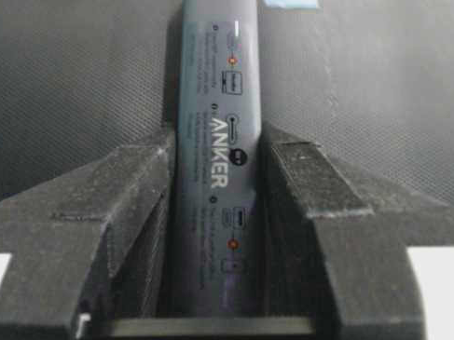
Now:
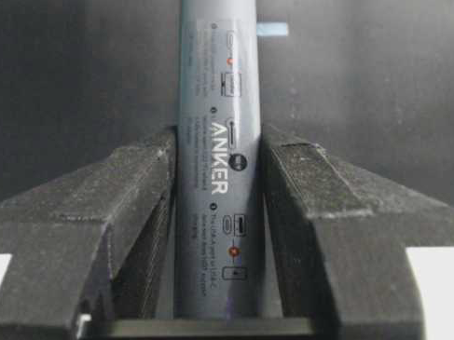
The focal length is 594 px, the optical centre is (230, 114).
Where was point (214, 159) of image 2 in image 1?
moved
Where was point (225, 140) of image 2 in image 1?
moved
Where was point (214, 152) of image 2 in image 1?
moved
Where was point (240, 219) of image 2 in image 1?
moved
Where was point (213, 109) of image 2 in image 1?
moved
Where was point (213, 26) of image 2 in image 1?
moved
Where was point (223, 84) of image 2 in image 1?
moved
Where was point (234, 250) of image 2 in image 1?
moved
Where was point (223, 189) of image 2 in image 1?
moved
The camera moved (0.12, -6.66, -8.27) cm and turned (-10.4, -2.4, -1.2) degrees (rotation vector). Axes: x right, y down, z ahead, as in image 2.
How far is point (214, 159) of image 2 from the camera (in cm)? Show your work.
In image 1: it moved, so can't triangulate
Depth ≈ 14.5 cm
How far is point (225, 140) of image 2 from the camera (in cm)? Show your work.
In image 1: it moved, so can't triangulate
Depth ≈ 14.7 cm
